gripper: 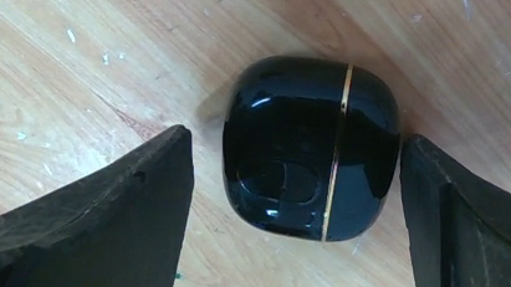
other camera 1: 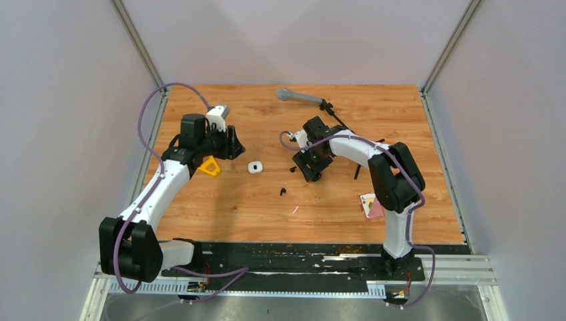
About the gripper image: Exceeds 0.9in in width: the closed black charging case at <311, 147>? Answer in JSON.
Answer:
{"answer": true}
